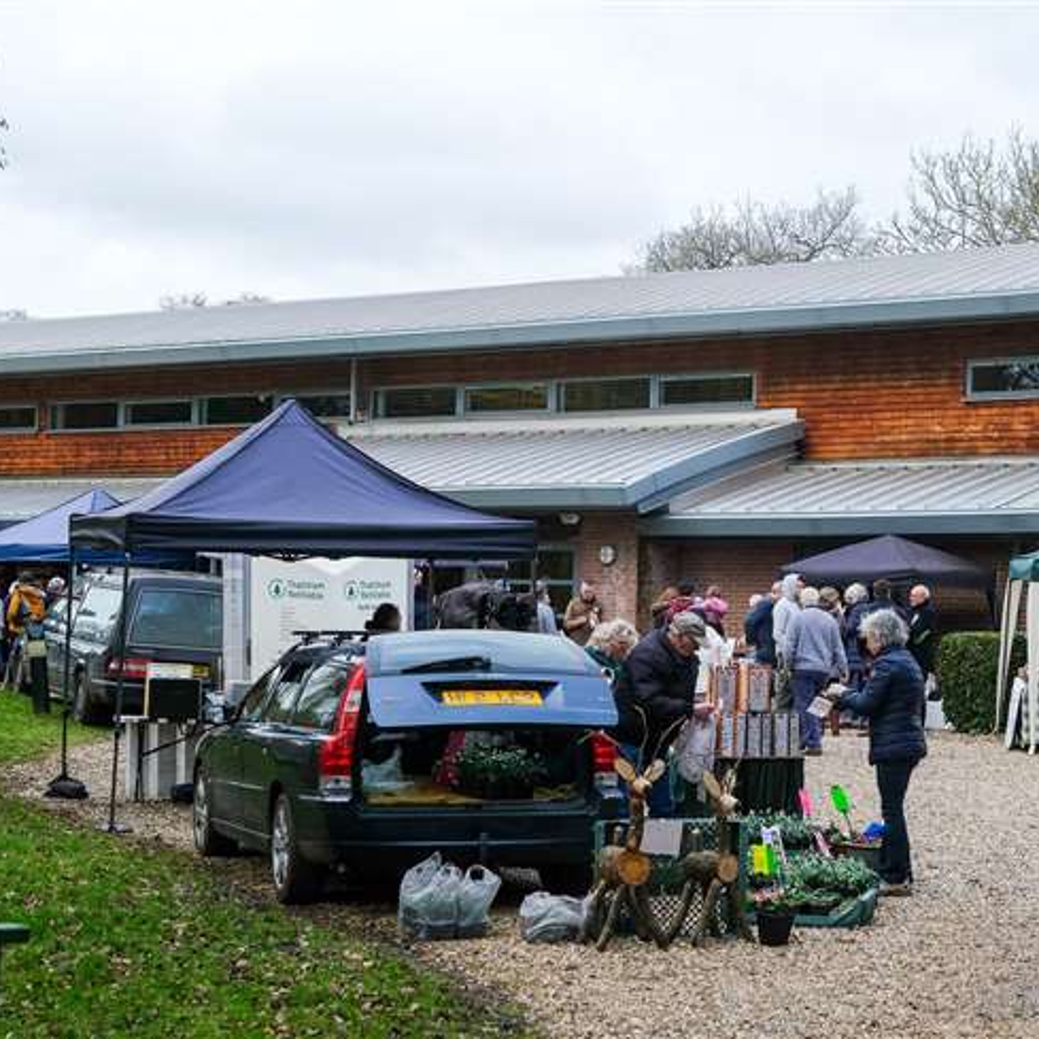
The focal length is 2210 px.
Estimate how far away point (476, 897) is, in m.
11.09
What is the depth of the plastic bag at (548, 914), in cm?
1099.2
